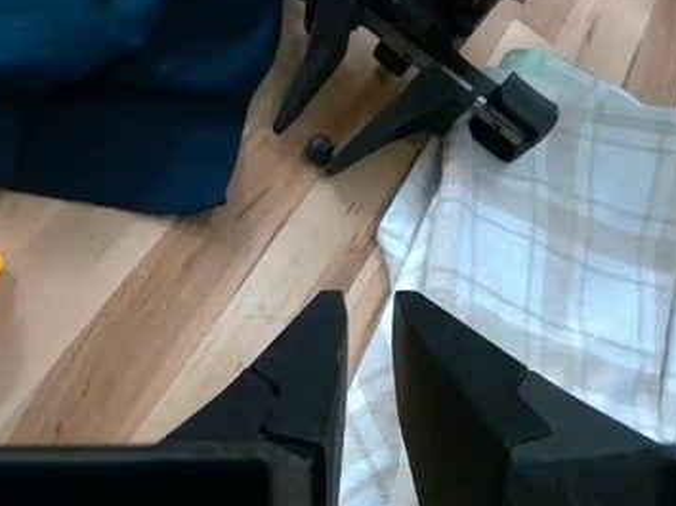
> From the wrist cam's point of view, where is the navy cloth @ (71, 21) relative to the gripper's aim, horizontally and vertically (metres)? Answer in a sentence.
The move is 0.122 m left and 0.043 m up.
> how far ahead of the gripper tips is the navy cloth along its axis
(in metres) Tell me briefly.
Approximately 0.190 m.
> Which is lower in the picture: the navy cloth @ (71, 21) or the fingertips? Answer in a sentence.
The fingertips are lower in the picture.
